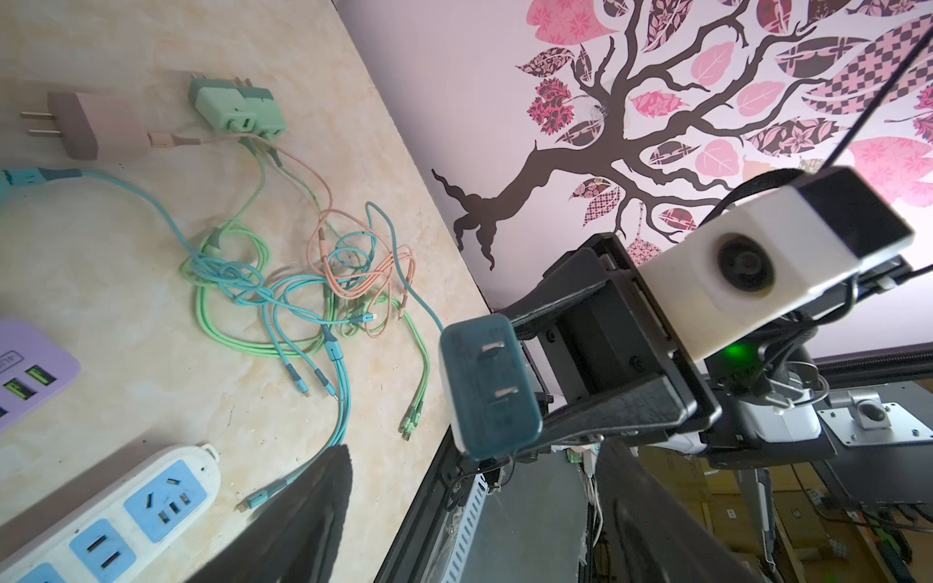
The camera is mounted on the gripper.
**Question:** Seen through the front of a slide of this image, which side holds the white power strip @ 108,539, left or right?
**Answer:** Left.

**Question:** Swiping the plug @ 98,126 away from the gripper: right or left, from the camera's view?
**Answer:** Left.

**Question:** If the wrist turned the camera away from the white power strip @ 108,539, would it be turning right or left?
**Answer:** Right.

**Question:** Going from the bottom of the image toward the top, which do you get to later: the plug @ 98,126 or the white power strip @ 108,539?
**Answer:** The plug.

